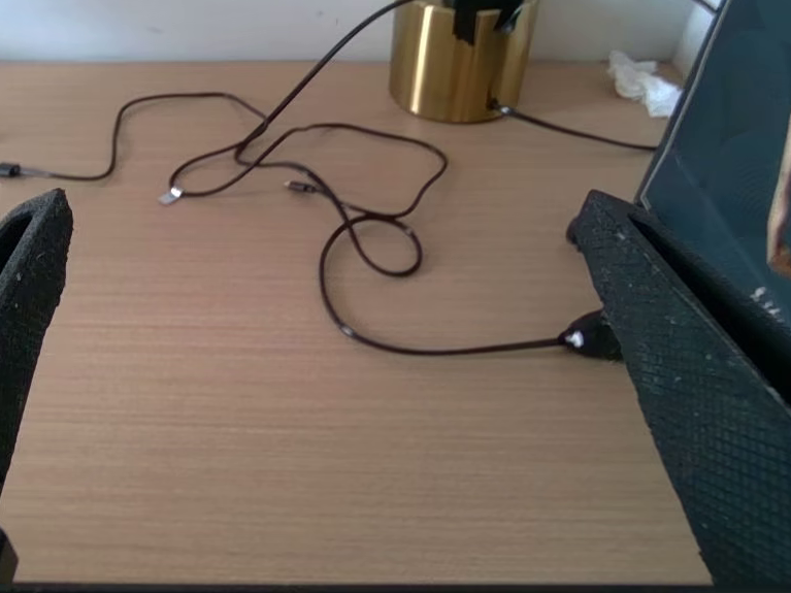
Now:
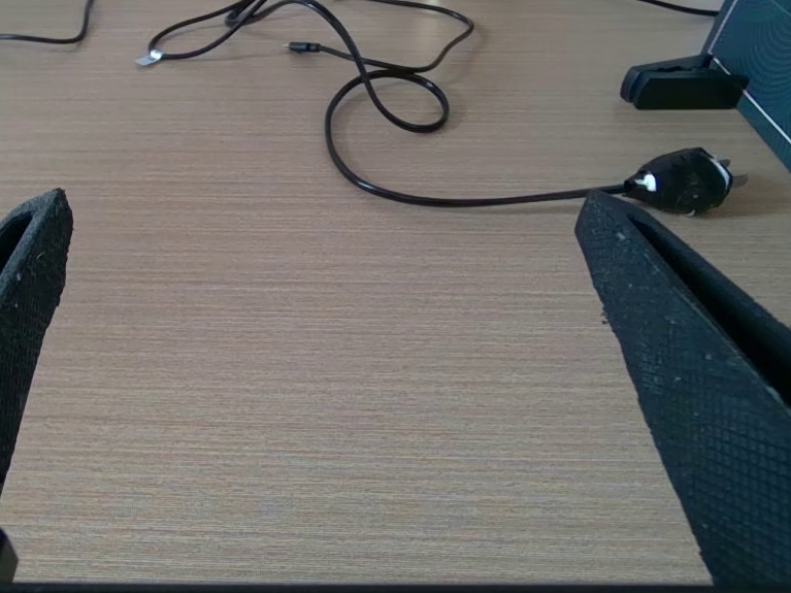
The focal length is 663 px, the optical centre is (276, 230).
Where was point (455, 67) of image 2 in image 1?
[430, 207]
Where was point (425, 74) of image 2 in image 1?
[403, 219]
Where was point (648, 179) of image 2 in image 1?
[575, 337]
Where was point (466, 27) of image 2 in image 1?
[441, 163]
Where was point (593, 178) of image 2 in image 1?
[539, 326]
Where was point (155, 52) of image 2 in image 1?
[175, 189]
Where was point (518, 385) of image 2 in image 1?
[464, 520]
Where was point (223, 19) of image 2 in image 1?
[232, 155]
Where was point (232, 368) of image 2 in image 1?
[247, 505]
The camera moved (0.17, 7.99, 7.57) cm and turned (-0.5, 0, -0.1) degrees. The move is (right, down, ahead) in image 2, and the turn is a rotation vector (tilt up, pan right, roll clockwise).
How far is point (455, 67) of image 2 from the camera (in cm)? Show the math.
Match in image 1: (430, 207)
Lens distortion: small
With the camera's turn undone = (430, 207) rotated by (0.5, 0, 0.1) degrees = (430, 201)
Parallax in y = 201 - 67 = 134 px
Pixels from centre = 201 - 230 = -29 px
Depth = (focal length * move down - pixels from centre * move ahead) / parallax = (663 * 7.99 - (-29) * 7.57) / 134 = (5297.37 - (-219.53)) / 134 = 5516.9 / 134 = 41.2 cm
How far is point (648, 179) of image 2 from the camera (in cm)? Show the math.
Match in image 1: (575, 337)
Lens distortion: small
With the camera's turn undone = (575, 337) rotated by (0.5, 0, 0.1) degrees = (574, 332)
Parallax in y = 332 - 179 = 153 px
Pixels from centre = 332 - 230 = 102 px
Depth = (focal length * move down - pixels from centre * move ahead) / parallax = (663 * 7.99 - 102 * 7.57) / 153 = (5297.37 - 772.14) / 153 = 4525.23 / 153 = 29.6 cm
